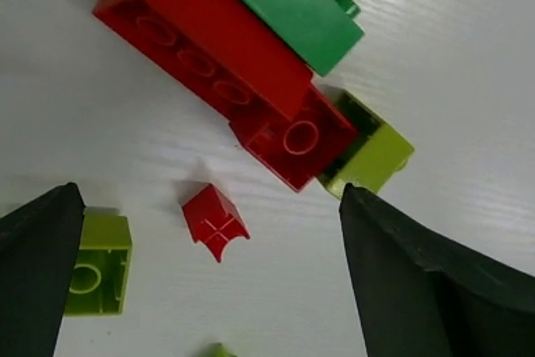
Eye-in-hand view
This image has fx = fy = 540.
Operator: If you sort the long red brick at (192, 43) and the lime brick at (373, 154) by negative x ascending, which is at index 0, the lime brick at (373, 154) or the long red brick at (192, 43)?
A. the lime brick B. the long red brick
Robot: A.
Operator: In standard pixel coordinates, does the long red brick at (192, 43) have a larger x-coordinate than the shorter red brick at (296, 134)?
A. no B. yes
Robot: A.
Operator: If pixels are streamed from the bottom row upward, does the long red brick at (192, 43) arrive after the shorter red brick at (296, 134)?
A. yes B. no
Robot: A.
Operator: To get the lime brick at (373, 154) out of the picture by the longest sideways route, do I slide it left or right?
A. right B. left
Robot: B.
